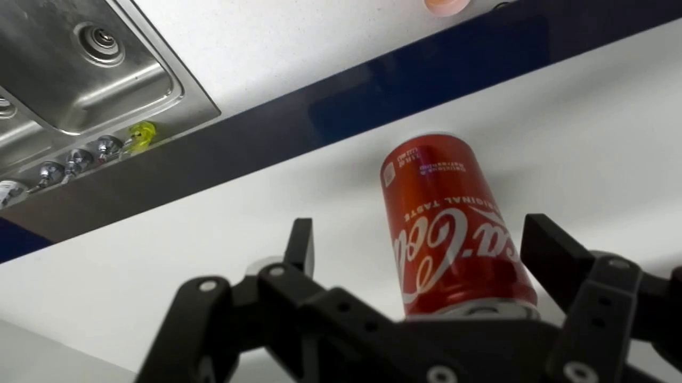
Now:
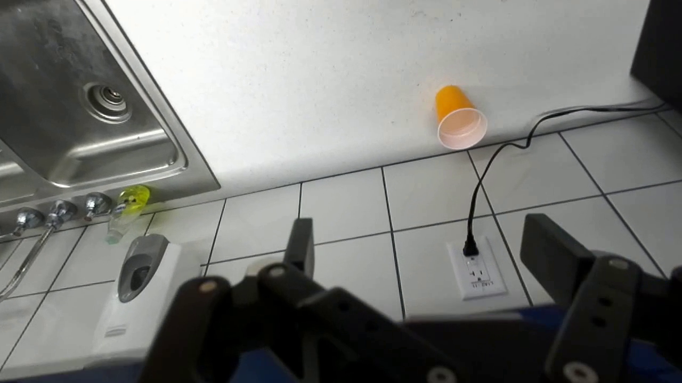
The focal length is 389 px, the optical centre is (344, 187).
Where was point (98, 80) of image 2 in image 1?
[85, 20]
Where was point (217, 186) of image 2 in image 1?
[217, 112]
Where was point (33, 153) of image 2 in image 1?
[41, 105]
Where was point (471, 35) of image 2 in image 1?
out of view
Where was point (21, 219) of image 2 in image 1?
[44, 172]
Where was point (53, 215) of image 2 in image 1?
[71, 162]
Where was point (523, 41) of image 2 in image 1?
out of view
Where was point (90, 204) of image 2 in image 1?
[102, 147]
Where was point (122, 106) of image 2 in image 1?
[115, 48]
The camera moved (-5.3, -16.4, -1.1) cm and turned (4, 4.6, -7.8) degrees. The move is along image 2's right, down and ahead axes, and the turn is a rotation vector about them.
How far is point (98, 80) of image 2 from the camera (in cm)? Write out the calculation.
Match in image 1: (85, 20)
Lens distortion: small
With the camera's turn undone = (85, 20) rotated by (-4, -4.6, 7.8) degrees = (71, 7)
Parallax in y = 7 − 80 = -73 px
Pixels from centre = 7 − 187 = -180 px
Depth = (focal length × move down − pixels from centre × move ahead) ÷ parallax = (389 × (-16.4) − (-180) × (-1.1)) ÷ (-73) = (-6379.6 − 198) ÷ (-73) = -6577.6 ÷ (-73) = 90.1 cm
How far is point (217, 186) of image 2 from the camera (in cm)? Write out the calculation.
Match in image 1: (217, 112)
Lens distortion: small
With the camera's turn undone = (217, 112) rotated by (-4, -4.6, 7.8) degrees = (193, 119)
Parallax in y = 119 − 186 = -67 px
Pixels from centre = 119 − 187 = -68 px
Depth = (focal length × move down − pixels from centre × move ahead) ÷ parallax = (389 × (-16.4) − (-68) × (-1.1)) ÷ (-67) = (-6379.6 − 74.8) ÷ (-67) = -6454.4 ÷ (-67) = 96.3 cm
